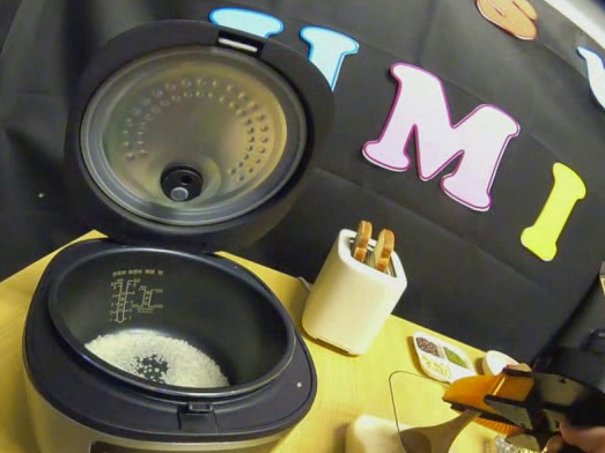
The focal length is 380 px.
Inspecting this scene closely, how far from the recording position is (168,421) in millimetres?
166

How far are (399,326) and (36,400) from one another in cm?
73.2

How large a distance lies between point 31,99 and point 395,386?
102.2 cm

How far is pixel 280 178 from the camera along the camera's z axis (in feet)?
1.19

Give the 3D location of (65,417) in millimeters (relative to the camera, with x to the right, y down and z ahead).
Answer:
(-124, 117, 143)

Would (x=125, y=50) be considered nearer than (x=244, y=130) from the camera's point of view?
Yes

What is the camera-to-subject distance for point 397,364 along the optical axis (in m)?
0.61

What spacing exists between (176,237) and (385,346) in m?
0.48

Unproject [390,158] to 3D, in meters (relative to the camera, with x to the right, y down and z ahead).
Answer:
(0.201, -0.172, 0.798)

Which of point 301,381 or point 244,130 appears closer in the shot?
point 301,381

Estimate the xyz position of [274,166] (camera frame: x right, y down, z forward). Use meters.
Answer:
(-0.024, -0.065, 0.355)

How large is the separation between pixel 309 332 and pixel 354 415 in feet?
0.58

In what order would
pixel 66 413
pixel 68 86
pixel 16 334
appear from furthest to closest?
pixel 68 86 → pixel 16 334 → pixel 66 413

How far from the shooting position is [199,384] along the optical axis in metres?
0.31

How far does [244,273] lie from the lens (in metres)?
0.37

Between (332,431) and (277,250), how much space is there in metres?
0.49

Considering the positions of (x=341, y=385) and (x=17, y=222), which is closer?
(x=341, y=385)

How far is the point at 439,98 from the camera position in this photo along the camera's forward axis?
0.78m

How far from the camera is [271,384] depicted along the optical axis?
232mm

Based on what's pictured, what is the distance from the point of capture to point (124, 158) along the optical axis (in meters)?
0.30

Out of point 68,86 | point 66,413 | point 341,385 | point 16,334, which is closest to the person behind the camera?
point 66,413

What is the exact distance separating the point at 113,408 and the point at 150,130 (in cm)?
25.5

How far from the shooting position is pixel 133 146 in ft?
0.98
